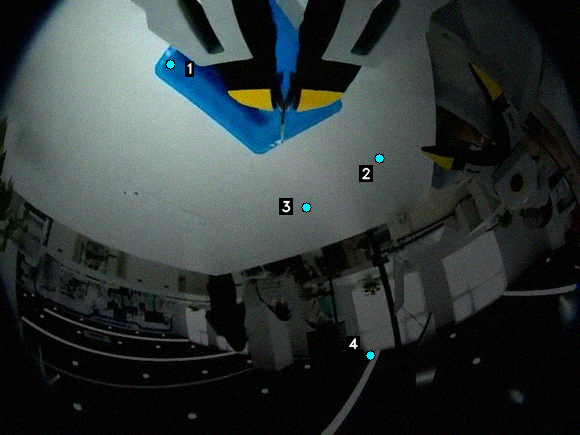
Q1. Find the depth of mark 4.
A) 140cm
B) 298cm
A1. B

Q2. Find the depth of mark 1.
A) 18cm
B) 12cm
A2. B

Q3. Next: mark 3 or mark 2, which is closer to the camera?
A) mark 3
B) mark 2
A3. B

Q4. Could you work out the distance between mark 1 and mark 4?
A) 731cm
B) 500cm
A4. B

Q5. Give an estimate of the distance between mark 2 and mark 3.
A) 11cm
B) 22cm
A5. B

